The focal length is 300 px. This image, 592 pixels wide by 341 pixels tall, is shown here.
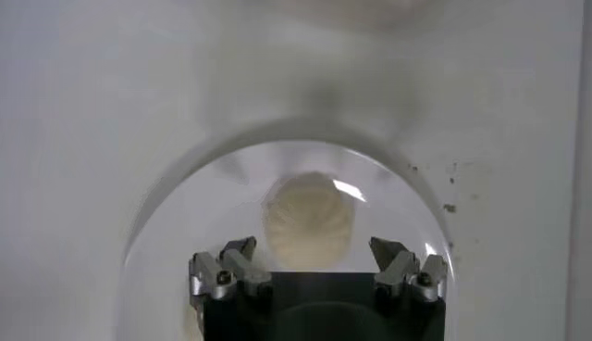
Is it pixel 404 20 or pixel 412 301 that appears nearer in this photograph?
pixel 412 301

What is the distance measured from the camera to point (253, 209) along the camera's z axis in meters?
0.284

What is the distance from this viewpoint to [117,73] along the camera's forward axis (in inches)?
10.75

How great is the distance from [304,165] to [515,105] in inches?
9.56

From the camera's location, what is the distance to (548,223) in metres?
0.334

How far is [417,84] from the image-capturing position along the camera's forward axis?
1.016 feet

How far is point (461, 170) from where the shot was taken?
0.319 m

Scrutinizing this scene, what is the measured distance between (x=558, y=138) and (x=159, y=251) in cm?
43.0

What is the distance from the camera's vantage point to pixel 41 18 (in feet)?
0.873

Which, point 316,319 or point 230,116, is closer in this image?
point 316,319

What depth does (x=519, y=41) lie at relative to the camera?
12.75 inches

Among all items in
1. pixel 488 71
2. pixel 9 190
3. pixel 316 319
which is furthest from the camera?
pixel 488 71

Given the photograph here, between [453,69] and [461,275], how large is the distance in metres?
0.218

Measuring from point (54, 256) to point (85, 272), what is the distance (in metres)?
0.030

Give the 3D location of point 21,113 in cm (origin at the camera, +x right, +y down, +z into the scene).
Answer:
(-24.3, -5.1, 26.3)

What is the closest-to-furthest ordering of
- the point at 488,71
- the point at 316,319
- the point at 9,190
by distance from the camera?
the point at 316,319, the point at 9,190, the point at 488,71

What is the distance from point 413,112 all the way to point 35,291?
38.9 centimetres

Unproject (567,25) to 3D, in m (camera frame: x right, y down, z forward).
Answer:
(0.294, -0.160, 0.331)

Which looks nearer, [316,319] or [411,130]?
[316,319]

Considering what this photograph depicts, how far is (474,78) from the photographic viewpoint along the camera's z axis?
1.043 ft

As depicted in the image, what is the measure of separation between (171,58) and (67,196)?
155 mm

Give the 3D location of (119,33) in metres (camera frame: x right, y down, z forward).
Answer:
(-0.164, -0.126, 0.274)

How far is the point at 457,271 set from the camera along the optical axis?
32.1 centimetres
